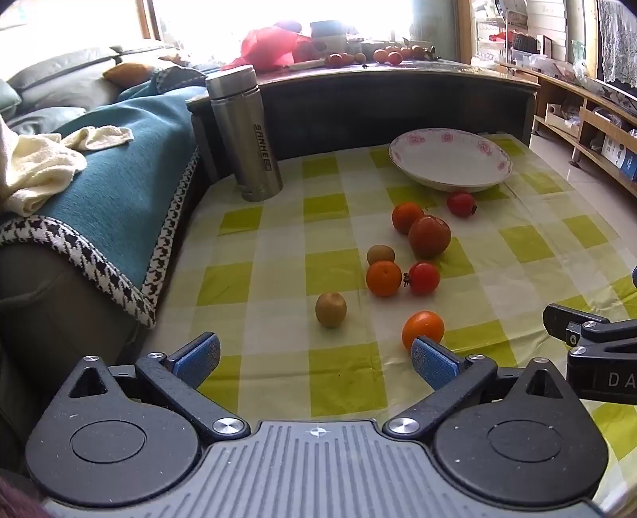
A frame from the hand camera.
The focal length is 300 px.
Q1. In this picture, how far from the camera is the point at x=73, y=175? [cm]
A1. 17.5 cm.

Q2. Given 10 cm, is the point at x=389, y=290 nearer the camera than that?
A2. No.

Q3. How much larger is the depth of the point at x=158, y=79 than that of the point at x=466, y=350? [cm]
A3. 37.5 cm.

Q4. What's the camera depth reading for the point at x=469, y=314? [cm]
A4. 23.4 cm.

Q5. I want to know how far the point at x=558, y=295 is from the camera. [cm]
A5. 22.3 cm.

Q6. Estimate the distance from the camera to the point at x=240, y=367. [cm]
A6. 22.9 cm.

